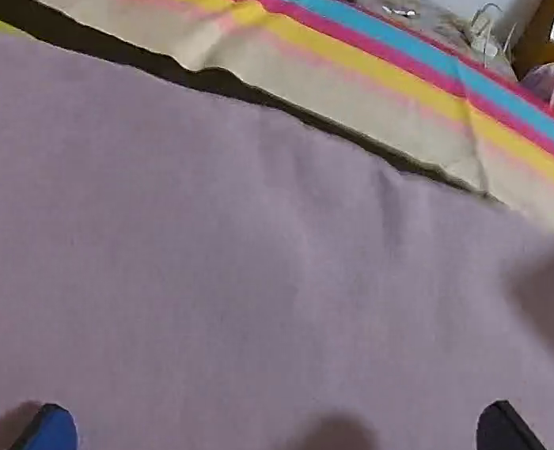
Query: Please tell me whether the point at <324, 205> or the point at <161, 400> is farther from the camera. Tell me briefly.
Result: The farther one is the point at <324, 205>.
Query: Which one is deeper in the image, the point at <96, 306> or the point at <200, 121>? Tell me briefly.
Result: The point at <200, 121>, I'd say.
Query: Identify the one closer to the camera: the point at <119, 319> or the point at <116, 214>. Tell me briefly.
Result: The point at <119, 319>, it seems.
Query: Quick check: how far is the point at <200, 121> from the point at <119, 319> (inches)? Tell me briefly.
Result: That's roughly 3.6 in.
